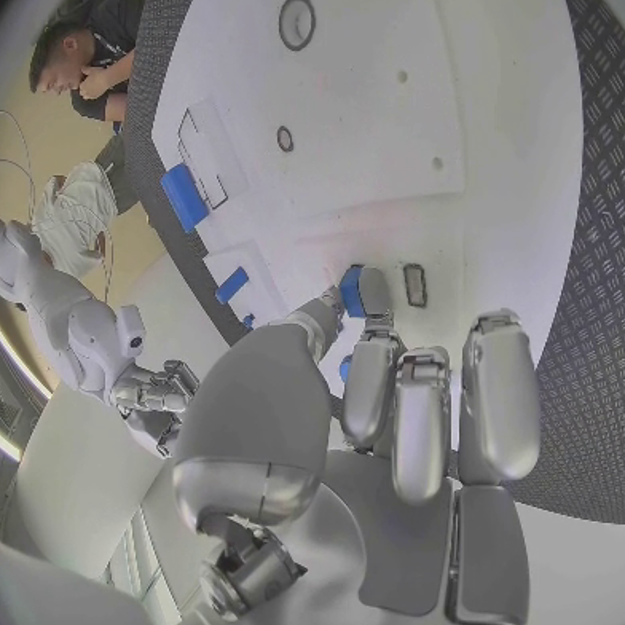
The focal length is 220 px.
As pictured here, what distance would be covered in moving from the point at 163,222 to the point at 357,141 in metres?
0.497

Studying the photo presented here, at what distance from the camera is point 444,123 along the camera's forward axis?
0.061 m

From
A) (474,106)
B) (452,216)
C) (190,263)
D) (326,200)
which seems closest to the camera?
(474,106)

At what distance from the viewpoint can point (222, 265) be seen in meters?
0.268

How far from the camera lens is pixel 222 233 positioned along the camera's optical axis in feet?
0.804

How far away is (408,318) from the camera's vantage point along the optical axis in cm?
13.1

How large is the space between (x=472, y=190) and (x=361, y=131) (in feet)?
0.173

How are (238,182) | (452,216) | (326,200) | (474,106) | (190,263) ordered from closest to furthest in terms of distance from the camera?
(474,106)
(452,216)
(326,200)
(238,182)
(190,263)

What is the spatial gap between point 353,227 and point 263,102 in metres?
0.082

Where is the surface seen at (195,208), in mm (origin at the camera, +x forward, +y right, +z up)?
(221, -135, 95)

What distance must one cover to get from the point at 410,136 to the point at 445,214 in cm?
3.2

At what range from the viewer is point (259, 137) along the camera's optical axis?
12.7 centimetres

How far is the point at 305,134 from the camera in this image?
0.103 meters

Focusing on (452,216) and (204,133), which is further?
(204,133)

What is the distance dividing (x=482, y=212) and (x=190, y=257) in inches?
18.86

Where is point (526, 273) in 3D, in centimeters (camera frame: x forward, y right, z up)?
(6.8, 9.7, 1.6)

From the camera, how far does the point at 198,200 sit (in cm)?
22.1

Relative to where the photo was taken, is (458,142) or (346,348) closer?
(458,142)

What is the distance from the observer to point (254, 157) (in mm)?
141

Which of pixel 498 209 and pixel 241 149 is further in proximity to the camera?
pixel 241 149

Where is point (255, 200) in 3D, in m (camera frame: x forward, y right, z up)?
(0.168, -0.047, 0.074)

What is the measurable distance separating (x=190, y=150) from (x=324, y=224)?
141 millimetres

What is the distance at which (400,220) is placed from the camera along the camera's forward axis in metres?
0.100
